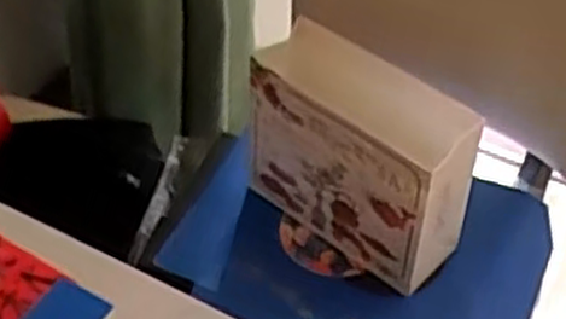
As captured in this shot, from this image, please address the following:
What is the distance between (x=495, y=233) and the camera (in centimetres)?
112.3

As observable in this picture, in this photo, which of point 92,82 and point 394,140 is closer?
point 394,140

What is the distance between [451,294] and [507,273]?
7.1 centimetres

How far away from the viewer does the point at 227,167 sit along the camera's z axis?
4.042 feet

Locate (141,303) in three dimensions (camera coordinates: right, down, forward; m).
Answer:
(-0.120, 0.123, 0.766)

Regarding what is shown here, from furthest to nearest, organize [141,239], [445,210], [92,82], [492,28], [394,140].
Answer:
1. [92,82]
2. [492,28]
3. [141,239]
4. [445,210]
5. [394,140]

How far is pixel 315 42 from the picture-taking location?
3.429ft

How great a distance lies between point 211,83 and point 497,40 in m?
0.484

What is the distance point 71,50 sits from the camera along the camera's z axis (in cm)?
172.8

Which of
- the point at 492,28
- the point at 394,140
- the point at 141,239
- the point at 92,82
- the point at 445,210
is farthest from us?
the point at 92,82

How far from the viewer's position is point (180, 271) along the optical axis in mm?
1082

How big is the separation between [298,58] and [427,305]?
32.4 cm

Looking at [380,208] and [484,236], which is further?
[484,236]

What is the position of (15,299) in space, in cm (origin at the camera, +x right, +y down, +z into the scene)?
(-17.6, 9.1, 58.4)

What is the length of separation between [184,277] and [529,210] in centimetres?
43.3

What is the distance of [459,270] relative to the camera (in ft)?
3.622

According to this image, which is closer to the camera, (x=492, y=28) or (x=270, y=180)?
(x=270, y=180)

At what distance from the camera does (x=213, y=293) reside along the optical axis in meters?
1.070

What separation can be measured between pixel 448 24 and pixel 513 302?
1.638 feet

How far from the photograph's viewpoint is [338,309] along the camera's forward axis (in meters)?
1.062

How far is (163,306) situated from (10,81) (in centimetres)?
122.4

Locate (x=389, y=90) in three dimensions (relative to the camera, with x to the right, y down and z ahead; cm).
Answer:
(11.5, -7.5, 100.5)

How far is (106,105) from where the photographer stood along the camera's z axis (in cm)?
173.0
